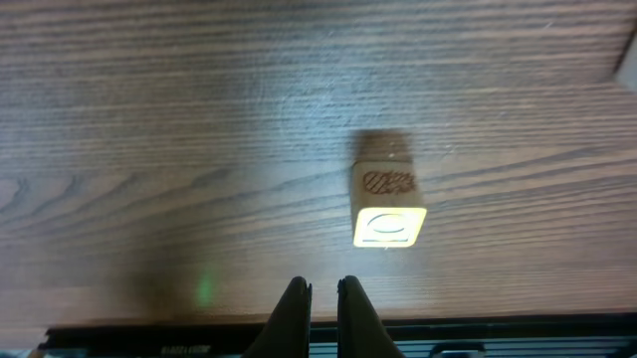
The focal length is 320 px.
The pale block at <389, 211> is approximately 3.1 cm in width.
The camera is separated from the pale block at <389, 211> by 14.1 cm.
The distance from the camera to the table at <150, 119> comes out to 14.3 cm.
